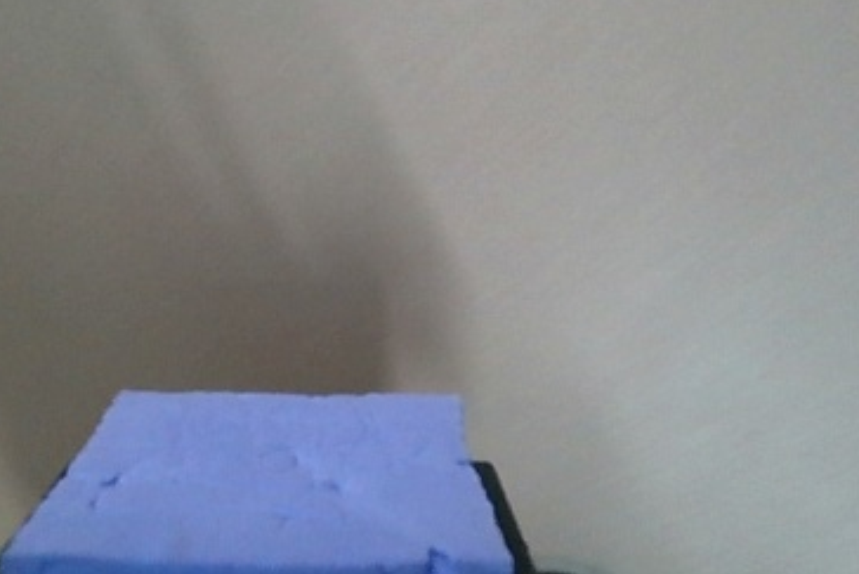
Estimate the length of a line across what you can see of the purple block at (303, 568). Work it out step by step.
True size ≈ 6.2 cm
Endpoints: (1, 568), (510, 568)
Size in the image = 510 - 1 = 509 px
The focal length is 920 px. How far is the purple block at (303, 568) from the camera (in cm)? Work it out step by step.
Distance from the camera = focal length · true size / size in the image = 920 · 6.2 / 509 = 11.2 cm
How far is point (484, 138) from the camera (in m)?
0.183
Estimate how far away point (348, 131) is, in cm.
18.5
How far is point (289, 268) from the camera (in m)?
0.188
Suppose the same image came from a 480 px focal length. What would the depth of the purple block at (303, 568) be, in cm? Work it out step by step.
Distance from the camera = focal length · true size / size in the image = 480 · 6.2 / 509 = 5.8 cm
